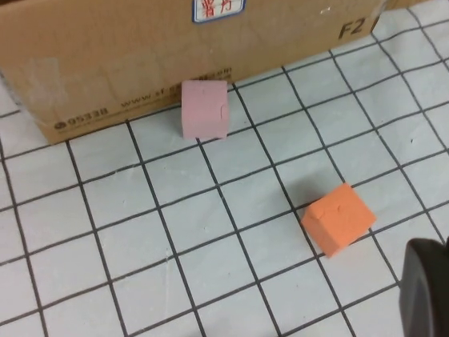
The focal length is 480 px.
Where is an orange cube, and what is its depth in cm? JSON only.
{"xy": [338, 218], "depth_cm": 33.4}
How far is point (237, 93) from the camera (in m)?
0.411
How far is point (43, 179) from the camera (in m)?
0.367
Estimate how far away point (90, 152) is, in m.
0.379
